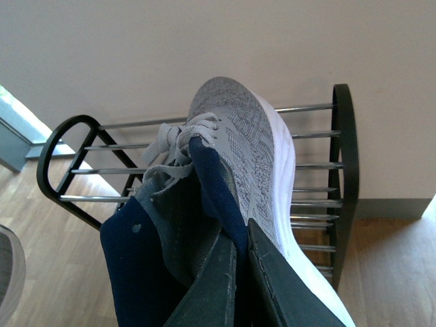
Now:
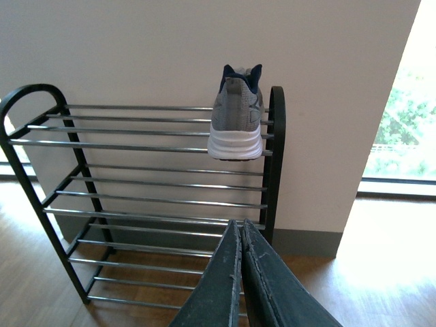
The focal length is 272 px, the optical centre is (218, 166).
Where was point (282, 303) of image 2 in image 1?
on the gripper
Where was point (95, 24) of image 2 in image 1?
[101, 42]
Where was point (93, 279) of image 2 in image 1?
hidden
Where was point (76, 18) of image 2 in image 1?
[80, 40]
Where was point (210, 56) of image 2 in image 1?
[245, 51]
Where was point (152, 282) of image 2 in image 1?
hidden
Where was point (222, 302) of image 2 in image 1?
on the gripper
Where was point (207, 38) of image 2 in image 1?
[237, 30]
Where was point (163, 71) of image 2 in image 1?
[192, 76]
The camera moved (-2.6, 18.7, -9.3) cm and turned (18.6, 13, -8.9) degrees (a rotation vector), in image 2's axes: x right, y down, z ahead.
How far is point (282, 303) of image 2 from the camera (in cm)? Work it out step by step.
In image 1: it moves with the camera, so can't triangulate
Depth ≈ 6.2 cm
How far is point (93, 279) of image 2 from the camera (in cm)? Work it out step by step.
In image 1: hidden, so can't triangulate
Depth ≈ 80.7 cm
